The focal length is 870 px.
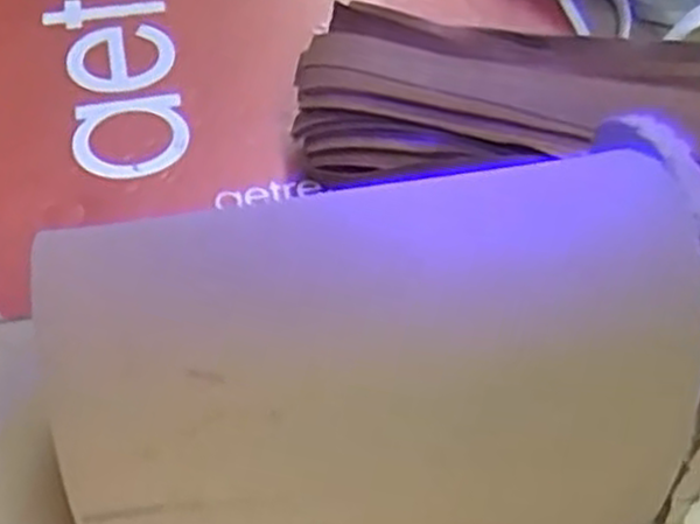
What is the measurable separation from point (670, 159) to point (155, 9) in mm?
310

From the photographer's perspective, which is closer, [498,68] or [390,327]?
[390,327]

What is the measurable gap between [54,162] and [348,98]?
0.467 ft

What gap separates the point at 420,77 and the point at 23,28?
22.5 cm

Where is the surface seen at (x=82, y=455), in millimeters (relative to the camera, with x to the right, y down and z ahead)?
(-72, 52, 229)

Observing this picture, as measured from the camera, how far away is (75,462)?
0.230m

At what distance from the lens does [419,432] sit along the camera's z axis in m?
0.250

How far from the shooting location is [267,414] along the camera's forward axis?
23.9 centimetres

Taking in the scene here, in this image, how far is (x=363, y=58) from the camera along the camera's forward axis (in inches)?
15.60

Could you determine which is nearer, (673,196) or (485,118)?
(673,196)

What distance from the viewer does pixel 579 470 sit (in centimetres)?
26.9

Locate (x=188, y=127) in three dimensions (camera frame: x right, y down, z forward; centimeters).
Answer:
(-7.9, -6.5, 42.8)

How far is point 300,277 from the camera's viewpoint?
25.8 cm

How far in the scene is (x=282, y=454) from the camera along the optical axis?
0.800 ft

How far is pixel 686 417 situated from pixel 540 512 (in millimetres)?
56

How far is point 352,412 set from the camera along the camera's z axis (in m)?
0.244

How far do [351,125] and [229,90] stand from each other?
8.5 centimetres

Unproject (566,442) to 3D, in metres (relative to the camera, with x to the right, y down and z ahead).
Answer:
(0.064, 0.054, 0.259)

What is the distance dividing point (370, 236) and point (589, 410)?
83 millimetres

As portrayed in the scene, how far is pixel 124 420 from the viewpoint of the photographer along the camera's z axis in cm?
22.7
